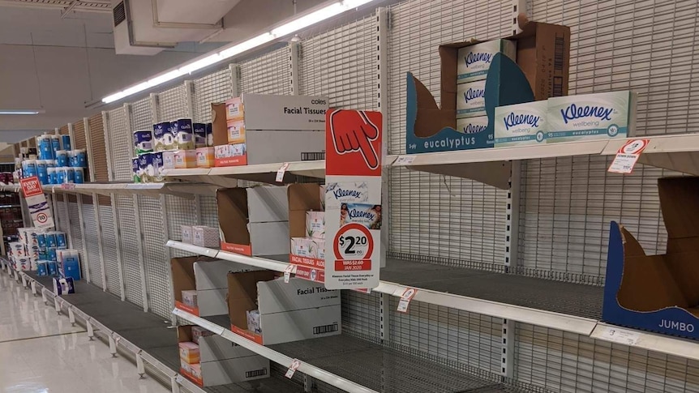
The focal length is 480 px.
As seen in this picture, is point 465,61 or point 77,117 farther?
point 77,117

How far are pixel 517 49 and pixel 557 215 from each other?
631 mm

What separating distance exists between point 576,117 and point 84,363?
15.9ft

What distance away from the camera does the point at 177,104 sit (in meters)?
4.18

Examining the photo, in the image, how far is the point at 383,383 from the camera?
76.4 inches

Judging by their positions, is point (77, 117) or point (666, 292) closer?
point (666, 292)

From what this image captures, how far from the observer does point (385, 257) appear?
237 cm

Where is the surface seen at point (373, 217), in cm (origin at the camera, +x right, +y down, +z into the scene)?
(8, 7, 168)

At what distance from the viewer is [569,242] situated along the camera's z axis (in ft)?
5.66

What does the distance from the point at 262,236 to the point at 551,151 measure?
1764mm

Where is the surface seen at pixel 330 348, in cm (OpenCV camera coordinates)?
(-10, 79, 246)

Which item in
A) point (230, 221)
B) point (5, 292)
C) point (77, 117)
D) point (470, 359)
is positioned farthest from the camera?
point (77, 117)

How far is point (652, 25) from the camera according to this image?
1.51 meters

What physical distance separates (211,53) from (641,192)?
3029 millimetres

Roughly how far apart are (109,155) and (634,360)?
18.2 ft

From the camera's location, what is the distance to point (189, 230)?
10.7 feet

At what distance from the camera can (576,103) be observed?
3.84ft

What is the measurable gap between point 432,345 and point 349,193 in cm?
100

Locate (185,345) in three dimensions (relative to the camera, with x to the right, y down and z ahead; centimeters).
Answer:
(-113, 103, 329)

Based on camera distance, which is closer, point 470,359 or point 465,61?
point 465,61

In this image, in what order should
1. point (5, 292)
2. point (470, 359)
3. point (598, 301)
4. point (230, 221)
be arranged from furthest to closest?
1. point (5, 292)
2. point (230, 221)
3. point (470, 359)
4. point (598, 301)

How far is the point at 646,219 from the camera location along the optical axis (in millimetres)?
1533

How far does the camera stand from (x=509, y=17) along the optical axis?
73.6 inches
